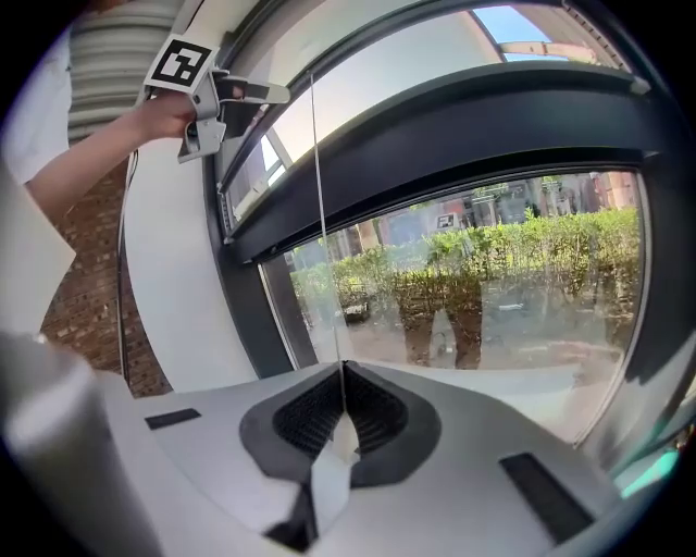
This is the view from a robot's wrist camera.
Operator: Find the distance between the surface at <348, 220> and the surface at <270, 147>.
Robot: 60 cm
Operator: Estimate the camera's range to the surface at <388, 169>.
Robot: 15 cm
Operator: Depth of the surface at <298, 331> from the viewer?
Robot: 58 cm
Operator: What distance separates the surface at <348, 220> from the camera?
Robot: 25 cm
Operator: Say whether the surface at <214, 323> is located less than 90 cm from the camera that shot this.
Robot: yes
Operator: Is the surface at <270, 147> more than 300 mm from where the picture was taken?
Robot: yes
